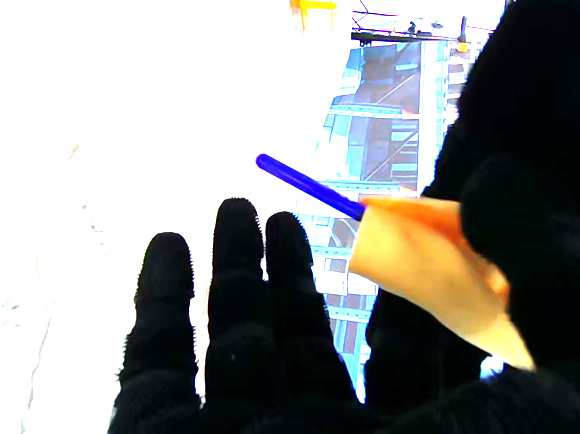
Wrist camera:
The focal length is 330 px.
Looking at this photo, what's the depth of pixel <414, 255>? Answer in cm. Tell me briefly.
That's 8.1cm.
